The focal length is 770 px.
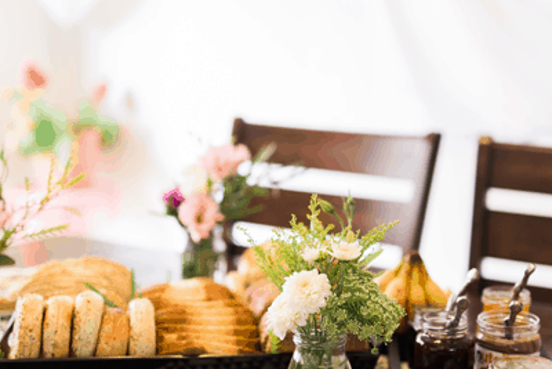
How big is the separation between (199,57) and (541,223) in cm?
200

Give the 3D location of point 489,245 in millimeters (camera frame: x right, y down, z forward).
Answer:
(476, 135, 1707)

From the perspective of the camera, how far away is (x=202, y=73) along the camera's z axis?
10.9ft

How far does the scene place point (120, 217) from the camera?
3583 millimetres

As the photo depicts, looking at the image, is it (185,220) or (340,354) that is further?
(185,220)

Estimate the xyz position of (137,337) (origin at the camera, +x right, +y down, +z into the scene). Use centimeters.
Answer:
(-19, 21, 107)

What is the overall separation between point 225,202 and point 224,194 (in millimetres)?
16

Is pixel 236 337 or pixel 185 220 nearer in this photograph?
pixel 236 337

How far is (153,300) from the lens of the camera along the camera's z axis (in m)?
1.19

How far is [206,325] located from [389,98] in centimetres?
190

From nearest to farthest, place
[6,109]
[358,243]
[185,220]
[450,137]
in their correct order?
[358,243], [185,220], [450,137], [6,109]

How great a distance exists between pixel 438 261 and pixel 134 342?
1982mm

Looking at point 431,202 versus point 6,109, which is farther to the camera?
point 6,109

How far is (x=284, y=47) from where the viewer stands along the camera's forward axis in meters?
3.10

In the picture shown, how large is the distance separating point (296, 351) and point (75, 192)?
105 inches

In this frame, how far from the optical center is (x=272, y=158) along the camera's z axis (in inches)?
74.8

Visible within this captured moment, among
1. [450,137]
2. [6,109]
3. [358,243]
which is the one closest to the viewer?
[358,243]

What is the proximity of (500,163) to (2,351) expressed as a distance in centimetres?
111

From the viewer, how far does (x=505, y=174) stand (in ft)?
5.56

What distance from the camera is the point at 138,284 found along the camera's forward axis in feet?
4.98

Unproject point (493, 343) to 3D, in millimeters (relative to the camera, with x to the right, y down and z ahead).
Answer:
(291, 212, 1021)

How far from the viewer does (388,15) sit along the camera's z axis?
2833mm

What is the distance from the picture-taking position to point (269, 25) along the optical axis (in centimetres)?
312
